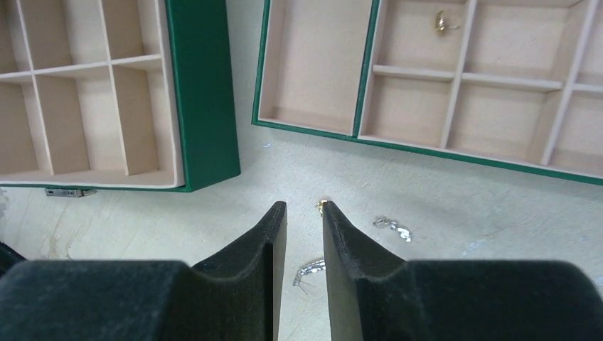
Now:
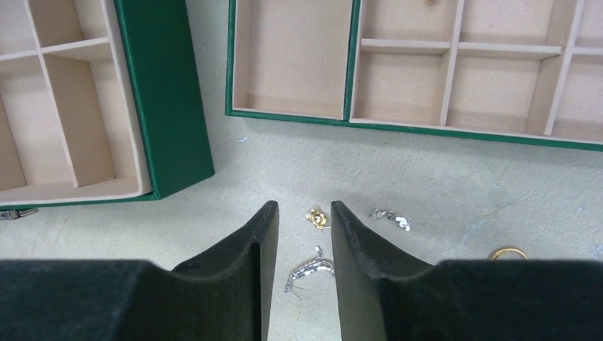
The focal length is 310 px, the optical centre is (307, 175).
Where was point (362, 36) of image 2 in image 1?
[375, 62]
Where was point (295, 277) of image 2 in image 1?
[303, 273]
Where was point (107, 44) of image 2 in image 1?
[160, 60]
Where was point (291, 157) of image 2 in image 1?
[308, 164]
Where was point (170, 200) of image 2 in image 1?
[201, 193]
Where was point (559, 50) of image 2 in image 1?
[560, 85]
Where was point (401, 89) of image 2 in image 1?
[410, 111]
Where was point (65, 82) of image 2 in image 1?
[126, 88]
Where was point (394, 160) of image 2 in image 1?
[400, 175]
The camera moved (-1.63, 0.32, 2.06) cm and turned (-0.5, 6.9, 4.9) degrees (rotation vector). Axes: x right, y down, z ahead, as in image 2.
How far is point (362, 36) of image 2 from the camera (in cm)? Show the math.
In image 1: (375, 62)
Lens distortion: small
Corrected for the turn = (375, 62) rotated by (0.5, -6.9, -4.9) degrees = (327, 57)
Parallax in x = 327 - 362 = -35 px
Pixels from centre = 327 - 307 = 20 px
Depth = (focal length · move right - pixels from centre · move ahead) / parallax = (310 · (-1.63) - 20 · 2.06) / (-35) = (-505.3 - 41.2) / (-35) = -546.5 / (-35) = 15.6 cm
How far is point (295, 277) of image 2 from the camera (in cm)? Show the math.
In image 1: (303, 273)
Lens distortion: small
Corrected for the turn = (303, 273) rotated by (0.5, -6.9, -4.9) degrees = (274, 272)
Parallax in x = 274 - 295 = -21 px
Pixels from centre = 274 - 307 = -33 px
Depth = (focal length · move right - pixels from centre · move ahead) / parallax = (310 · (-1.63) - (-33) · 2.06) / (-21) = (-505.3 - (-67.98)) / (-21) = -437.32 / (-21) = 20.8 cm
